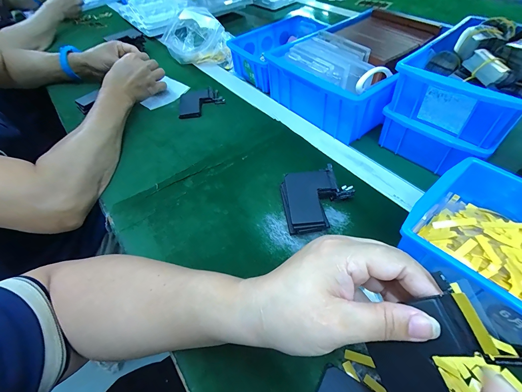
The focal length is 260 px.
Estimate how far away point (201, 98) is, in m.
0.501
